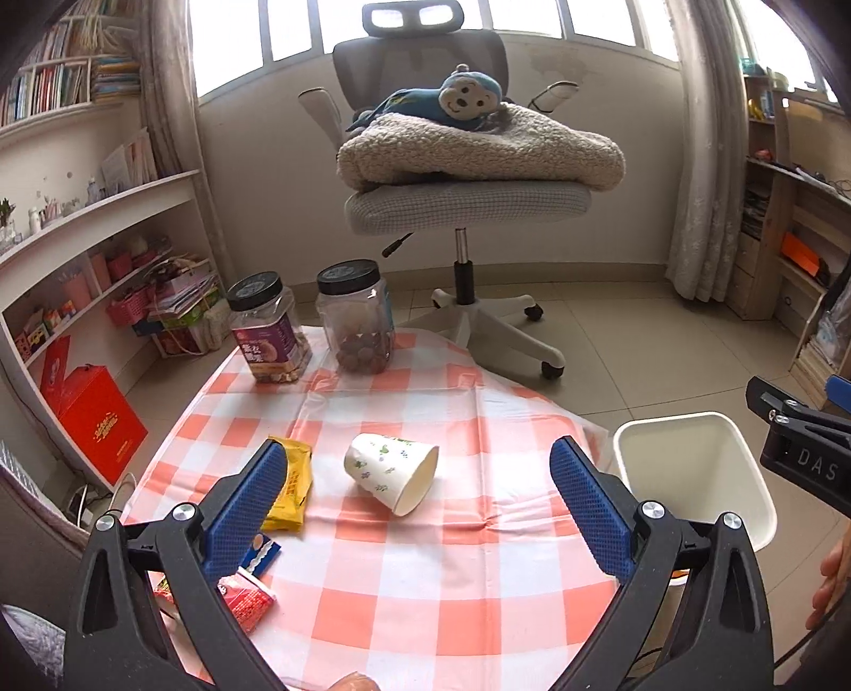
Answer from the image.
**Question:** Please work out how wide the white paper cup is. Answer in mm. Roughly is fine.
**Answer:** The white paper cup: about 95 mm.

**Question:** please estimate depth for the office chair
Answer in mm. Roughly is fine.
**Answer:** Around 482 mm.

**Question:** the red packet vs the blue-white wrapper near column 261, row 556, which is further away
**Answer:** The blue-white wrapper.

